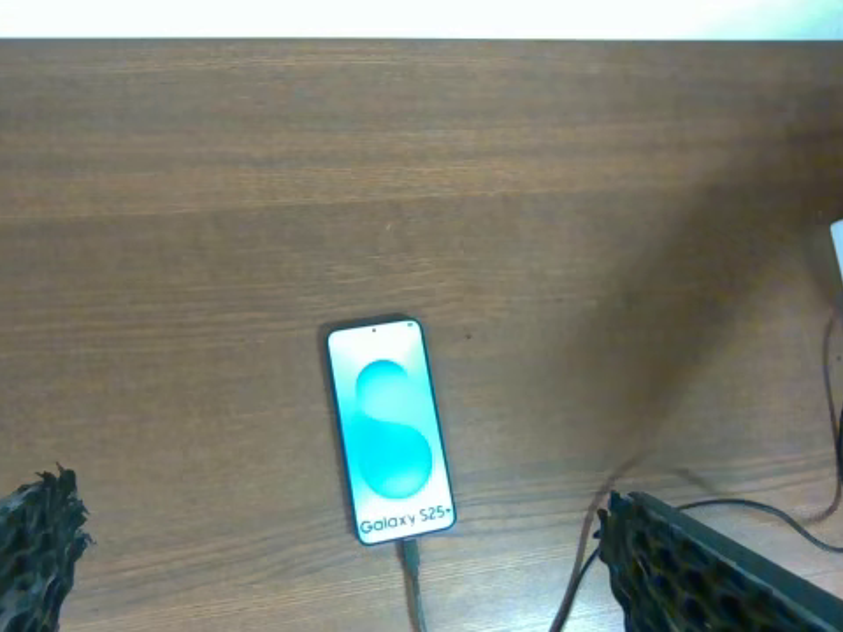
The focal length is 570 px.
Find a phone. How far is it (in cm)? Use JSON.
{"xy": [392, 441], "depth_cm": 42.2}
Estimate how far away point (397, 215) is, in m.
0.47
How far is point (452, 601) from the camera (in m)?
0.42
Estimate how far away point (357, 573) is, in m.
0.41
